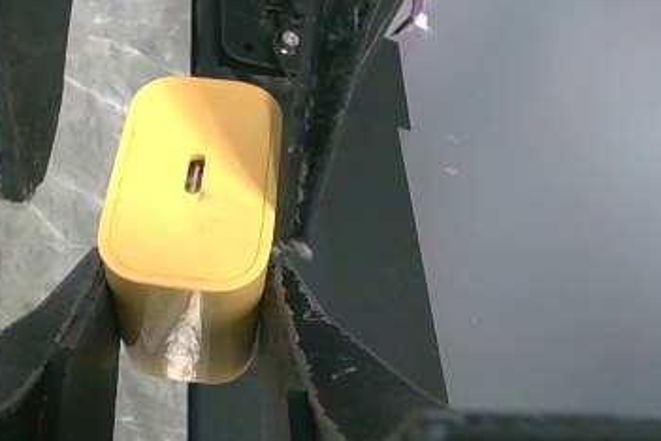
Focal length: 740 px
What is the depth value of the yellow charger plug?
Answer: 11.7cm.
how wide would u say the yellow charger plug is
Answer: 2.7cm.
